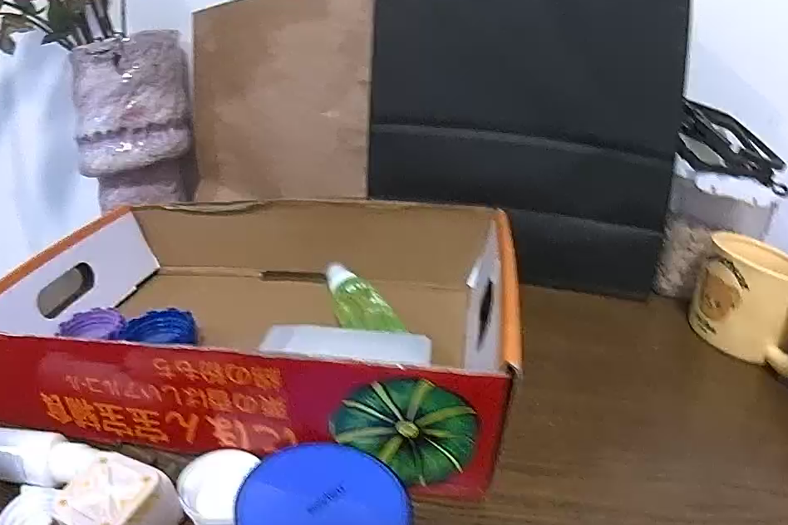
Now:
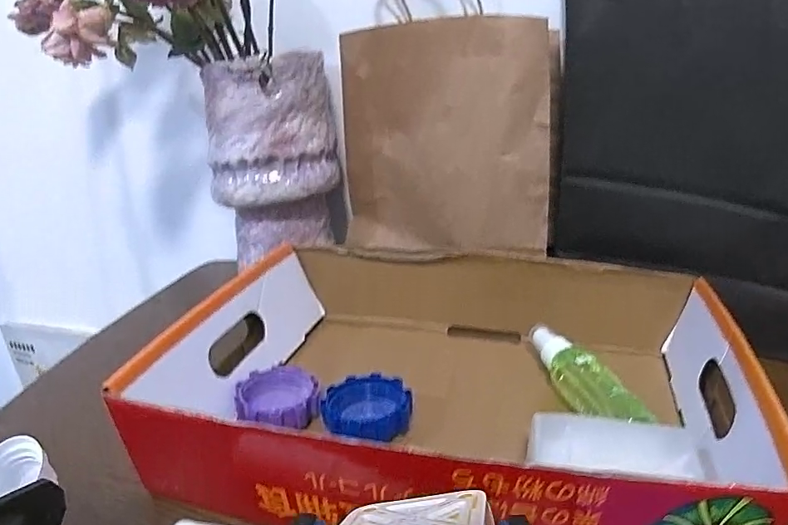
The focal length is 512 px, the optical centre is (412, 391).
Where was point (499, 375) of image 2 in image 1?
[293, 307]
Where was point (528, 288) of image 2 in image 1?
[330, 230]
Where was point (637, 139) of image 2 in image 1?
[442, 83]
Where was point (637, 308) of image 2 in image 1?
[437, 243]
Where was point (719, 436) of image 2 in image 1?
[479, 348]
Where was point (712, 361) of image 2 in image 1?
[490, 283]
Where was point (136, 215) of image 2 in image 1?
[27, 192]
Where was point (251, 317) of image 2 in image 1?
[82, 267]
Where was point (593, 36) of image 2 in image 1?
out of view
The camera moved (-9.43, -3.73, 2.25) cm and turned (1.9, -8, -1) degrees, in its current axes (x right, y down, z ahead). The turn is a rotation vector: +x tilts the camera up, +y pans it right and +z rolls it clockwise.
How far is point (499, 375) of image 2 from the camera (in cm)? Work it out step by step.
Same point in image 1: (293, 307)
Lens distortion: small
Without the rotation = (293, 307) rotated by (-1.9, 8, 1) degrees = (368, 325)
Shift in x = 368 - 499 = -131 px
Pixels from centre = 368 - 412 = -44 px
Depth = (focal length * move right - pixels from centre * move ahead) / shift = (512 * (-9.43) - (-44) * 2.25) / (-131) = (-4828.16 - (-99)) / (-131) = -4729.16 / (-131) = 36.1 cm
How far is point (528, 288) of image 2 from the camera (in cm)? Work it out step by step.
Same point in image 1: (330, 230)
Lens distortion: too large to triangulate
Estimated depth ≈ 37.1 cm
